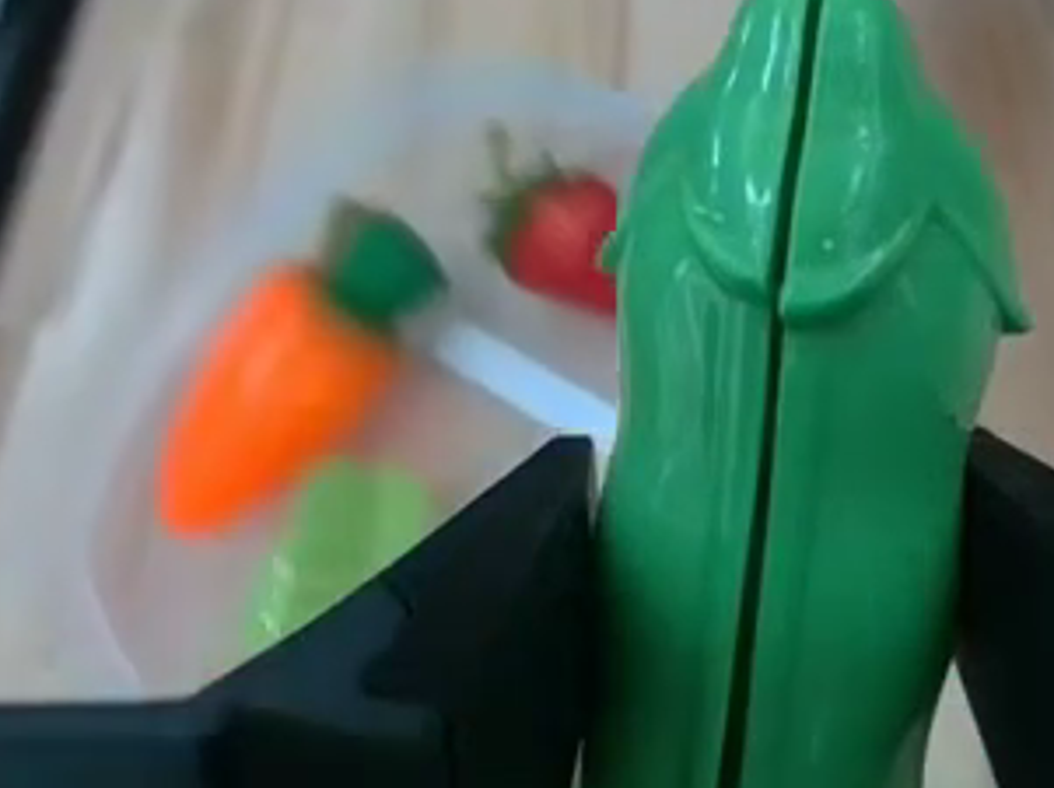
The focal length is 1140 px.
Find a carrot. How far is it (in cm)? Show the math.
Pixel: (299, 372)
Edges: (168, 526), (410, 231)
Apparent size = sqrt((410 - 168)^2 + (526 - 231)^2) = 382 px
Physical size: about 9.4 cm
Depth = focal length * physical size / apparent size = 1140 * 9.4 / 382 = 28.1 cm
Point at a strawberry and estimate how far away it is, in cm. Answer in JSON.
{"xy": [555, 204], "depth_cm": 26.4}
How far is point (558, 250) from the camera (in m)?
0.260
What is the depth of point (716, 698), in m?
0.084
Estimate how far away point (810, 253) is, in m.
0.085
